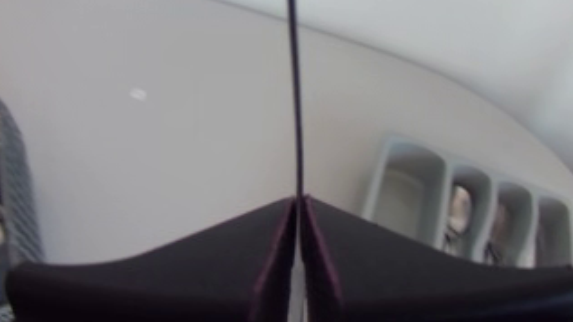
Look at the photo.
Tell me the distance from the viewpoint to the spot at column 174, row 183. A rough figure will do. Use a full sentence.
From where the picture was taken, the spot at column 174, row 183 is about 46 centimeters away.
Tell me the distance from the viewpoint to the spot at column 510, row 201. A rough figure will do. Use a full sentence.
From where the picture was taken, the spot at column 510, row 201 is about 48 centimeters away.
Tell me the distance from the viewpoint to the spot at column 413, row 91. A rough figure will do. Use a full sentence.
From where the picture was taken, the spot at column 413, row 91 is about 63 centimeters away.
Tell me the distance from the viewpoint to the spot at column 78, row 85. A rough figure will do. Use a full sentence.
From where the picture was taken, the spot at column 78, row 85 is about 52 centimeters away.
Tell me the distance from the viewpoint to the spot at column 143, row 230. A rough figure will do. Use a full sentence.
From where the picture was taken, the spot at column 143, row 230 is about 42 centimeters away.
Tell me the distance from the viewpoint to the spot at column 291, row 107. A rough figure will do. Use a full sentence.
From where the picture was taken, the spot at column 291, row 107 is about 56 centimeters away.
